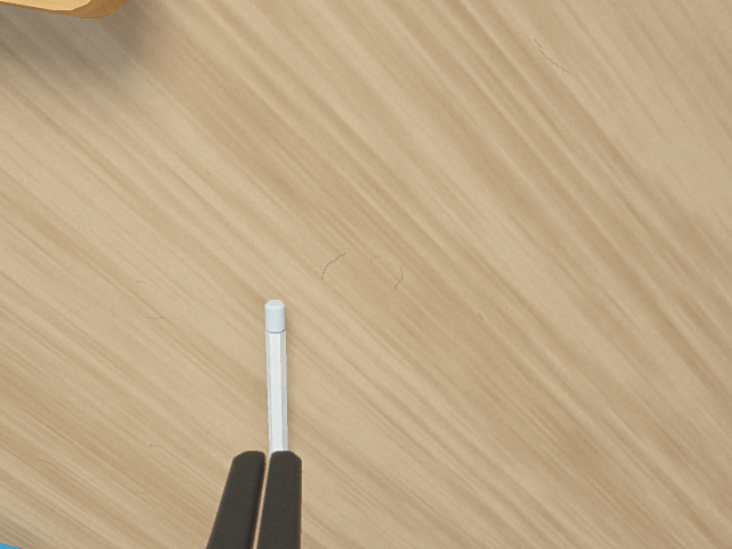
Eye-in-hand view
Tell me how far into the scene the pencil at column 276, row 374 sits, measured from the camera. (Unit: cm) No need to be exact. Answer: 18 cm.
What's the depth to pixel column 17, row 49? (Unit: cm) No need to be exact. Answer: 14 cm.
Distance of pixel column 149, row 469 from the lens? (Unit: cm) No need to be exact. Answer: 20 cm.
